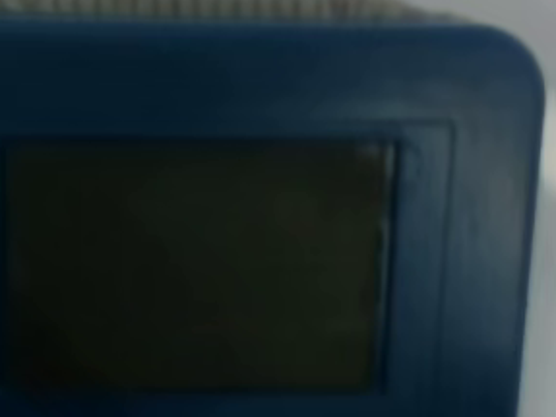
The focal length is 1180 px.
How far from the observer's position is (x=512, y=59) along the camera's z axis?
0.337 ft

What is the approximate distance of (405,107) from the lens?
3.99 inches

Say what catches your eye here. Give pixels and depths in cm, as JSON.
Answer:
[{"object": "eraser", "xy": [190, 388], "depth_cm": 10.1}]

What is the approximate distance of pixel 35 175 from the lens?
97 mm

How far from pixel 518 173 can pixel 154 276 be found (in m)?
0.03

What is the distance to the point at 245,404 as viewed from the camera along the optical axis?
4.02 inches

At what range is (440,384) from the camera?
104 mm

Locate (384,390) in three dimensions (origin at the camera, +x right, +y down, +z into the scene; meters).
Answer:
(0.009, 0.016, 0.103)

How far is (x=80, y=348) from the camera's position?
99mm

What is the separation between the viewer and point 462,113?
10.2 centimetres

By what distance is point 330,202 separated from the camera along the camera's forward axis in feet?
0.33

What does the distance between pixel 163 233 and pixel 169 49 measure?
0.01 metres

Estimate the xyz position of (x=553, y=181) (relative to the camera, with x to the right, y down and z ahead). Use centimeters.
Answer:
(3.3, -0.3, 14.9)

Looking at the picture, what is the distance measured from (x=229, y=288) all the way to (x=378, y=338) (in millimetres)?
14
